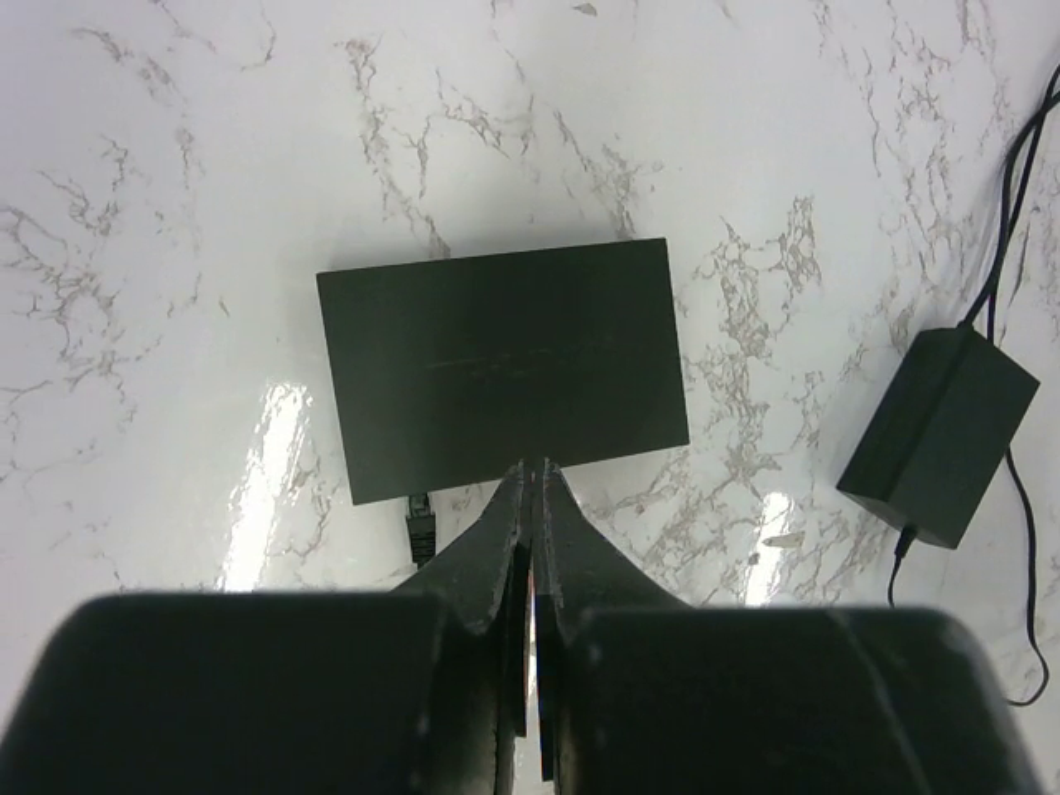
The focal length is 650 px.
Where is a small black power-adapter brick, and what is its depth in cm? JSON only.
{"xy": [948, 418], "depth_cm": 33.4}
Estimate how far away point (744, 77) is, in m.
0.338
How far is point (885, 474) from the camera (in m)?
0.336
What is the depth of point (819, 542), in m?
0.362
